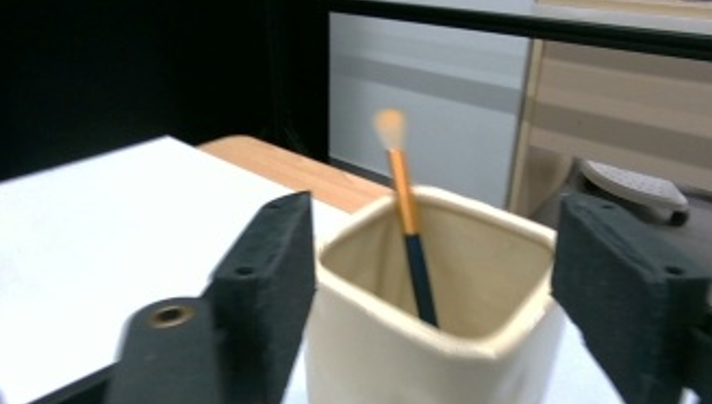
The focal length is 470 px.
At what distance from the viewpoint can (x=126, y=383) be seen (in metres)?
0.06

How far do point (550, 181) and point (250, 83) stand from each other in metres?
1.08

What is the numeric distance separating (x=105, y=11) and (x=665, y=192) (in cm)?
174.4

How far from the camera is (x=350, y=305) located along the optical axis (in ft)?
0.47

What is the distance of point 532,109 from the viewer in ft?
4.28

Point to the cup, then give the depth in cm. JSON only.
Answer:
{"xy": [428, 383], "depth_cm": 13.0}

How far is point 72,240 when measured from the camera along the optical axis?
0.38 meters

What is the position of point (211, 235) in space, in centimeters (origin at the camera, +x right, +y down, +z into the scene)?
(-11.2, 2.6, 37.8)

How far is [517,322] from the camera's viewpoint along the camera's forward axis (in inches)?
5.14

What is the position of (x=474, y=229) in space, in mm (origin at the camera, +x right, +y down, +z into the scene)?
(49, 11, 192)

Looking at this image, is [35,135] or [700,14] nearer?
[700,14]

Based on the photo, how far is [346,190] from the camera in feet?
1.60

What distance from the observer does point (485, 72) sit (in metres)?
1.33

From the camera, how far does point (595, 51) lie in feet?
3.70

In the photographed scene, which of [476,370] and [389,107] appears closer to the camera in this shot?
[476,370]

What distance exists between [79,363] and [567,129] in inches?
50.09

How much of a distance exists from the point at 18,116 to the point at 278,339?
131.5 centimetres

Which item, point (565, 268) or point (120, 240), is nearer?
point (565, 268)
